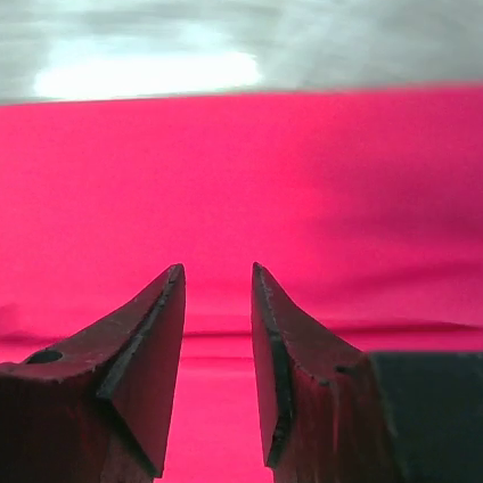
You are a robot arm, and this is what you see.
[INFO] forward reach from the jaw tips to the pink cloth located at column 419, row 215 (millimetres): 44
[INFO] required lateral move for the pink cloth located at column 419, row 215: right
